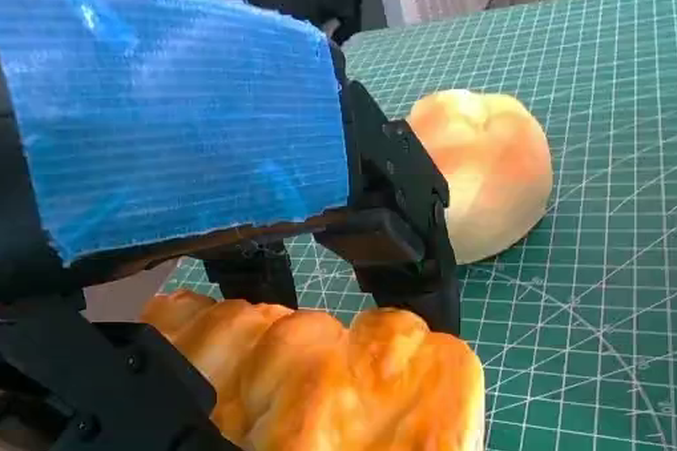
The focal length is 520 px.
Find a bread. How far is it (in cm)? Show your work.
Position in the image: (484, 141)
Edge pixels: (463, 90), (516, 241)
Apparent size = sqrt((516 - 463)**2 + (241 - 90)**2) = 160 px
Real size ~ 6.1 cm
Distance from the camera = focal length * real size / apparent size = 520 * 6.1 / 160 = 19.8 cm
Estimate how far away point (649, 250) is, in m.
0.183
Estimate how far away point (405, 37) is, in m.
0.384
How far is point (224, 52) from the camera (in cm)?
6.6
